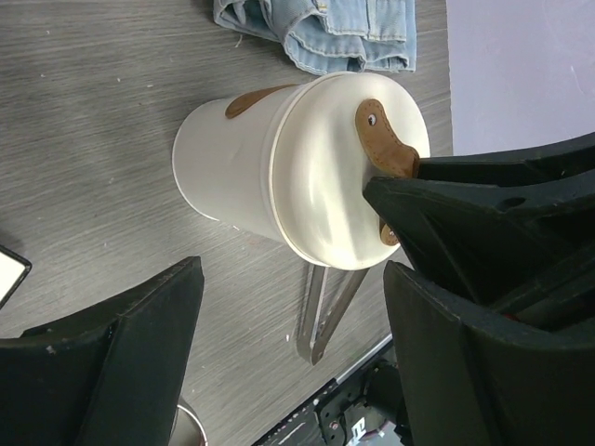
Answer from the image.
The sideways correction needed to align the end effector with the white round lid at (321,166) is 0.013 meters right.
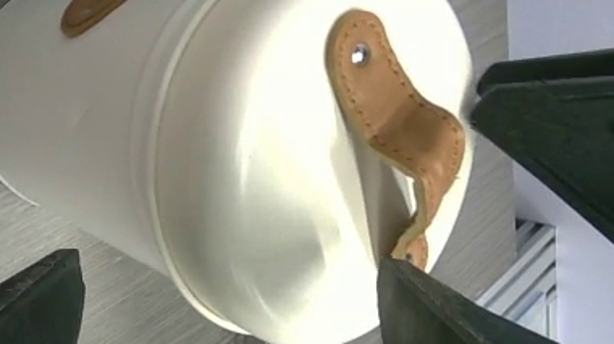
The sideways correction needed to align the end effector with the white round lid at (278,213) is 0.012 meters right.
